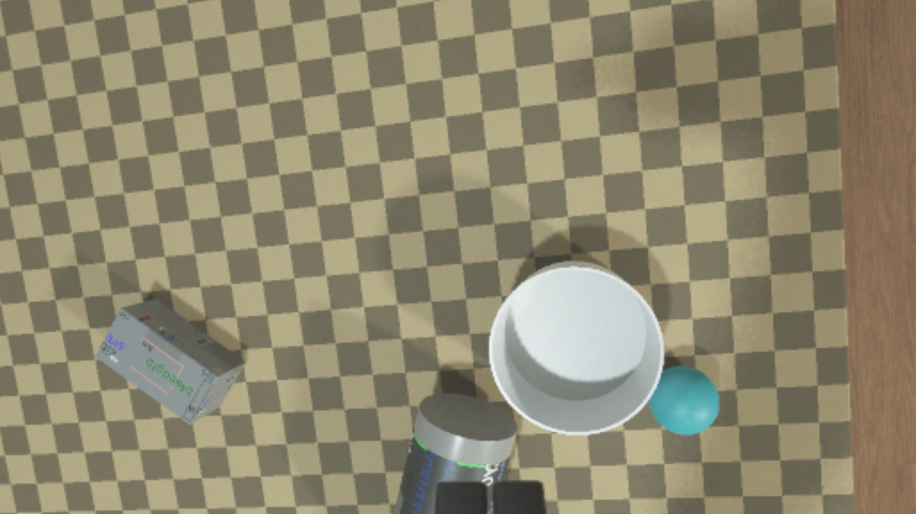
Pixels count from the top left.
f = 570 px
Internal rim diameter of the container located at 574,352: 92 millimetres
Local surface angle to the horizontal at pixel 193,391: 1°
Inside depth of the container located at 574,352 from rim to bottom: 44 millimetres
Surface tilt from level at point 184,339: 89°
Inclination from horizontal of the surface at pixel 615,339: 0°
